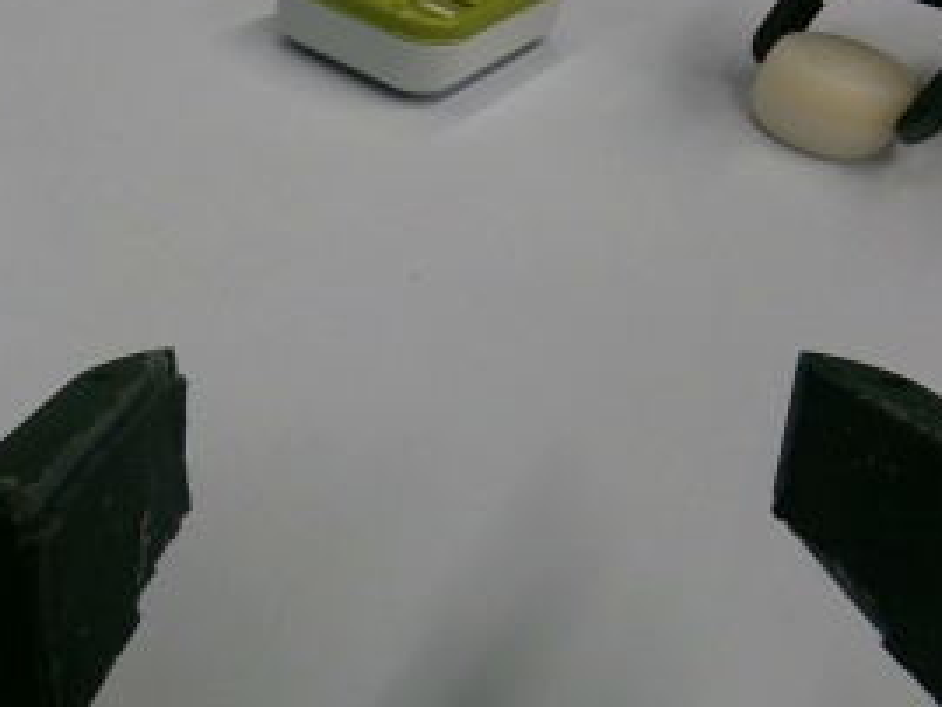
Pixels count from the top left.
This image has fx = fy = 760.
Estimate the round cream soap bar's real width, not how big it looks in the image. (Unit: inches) 2.4 in.
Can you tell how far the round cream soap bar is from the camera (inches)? 13.0 in.
